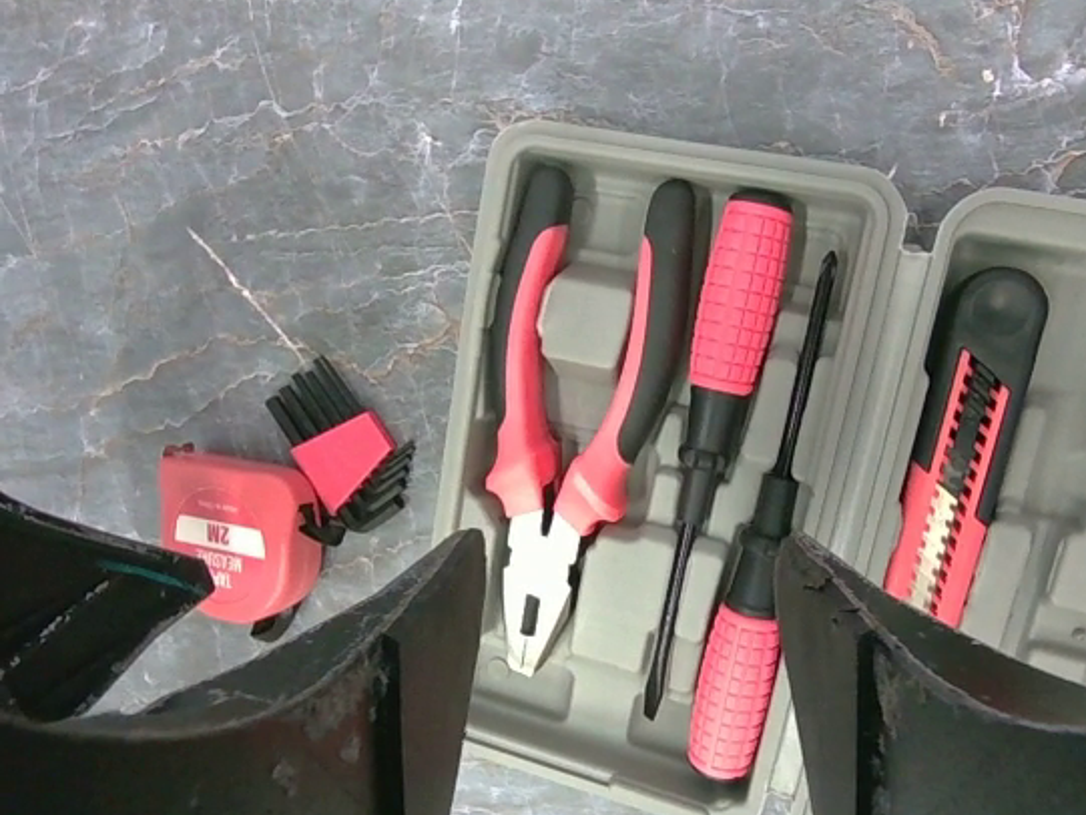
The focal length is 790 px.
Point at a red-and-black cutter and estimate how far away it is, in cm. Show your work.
Pixel: (992, 316)
Endpoints: (918, 431), (1009, 455)
Span in pixels = √((1009 − 918)² + (455 − 431)²) = 94 px
Actual span ≈ 2.5 cm
Depth = focal length × actual span ÷ span in pixels = 790 × 2.5 ÷ 94 = 21.0 cm
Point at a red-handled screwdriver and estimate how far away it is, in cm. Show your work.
Pixel: (743, 651)
Endpoints: (715, 777), (831, 252)
Span in pixels = √((831 − 715)² + (777 − 252)²) = 538 px
Actual span ≈ 16.0 cm
Depth = focal length × actual span ÷ span in pixels = 790 × 16.0 ÷ 538 = 23.5 cm
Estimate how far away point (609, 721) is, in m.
0.26
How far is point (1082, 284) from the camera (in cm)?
21.6
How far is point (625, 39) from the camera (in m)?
0.24
